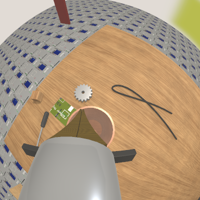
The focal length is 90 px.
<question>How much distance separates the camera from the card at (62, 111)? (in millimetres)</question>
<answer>246</answer>
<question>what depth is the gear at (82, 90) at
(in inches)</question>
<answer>10.0</answer>
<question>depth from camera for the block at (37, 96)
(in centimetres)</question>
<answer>22.8</answer>
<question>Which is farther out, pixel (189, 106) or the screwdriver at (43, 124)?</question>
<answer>pixel (189, 106)</answer>
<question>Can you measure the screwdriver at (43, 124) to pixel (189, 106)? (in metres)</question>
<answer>0.533</answer>
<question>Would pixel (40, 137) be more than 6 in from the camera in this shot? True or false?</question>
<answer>True.</answer>
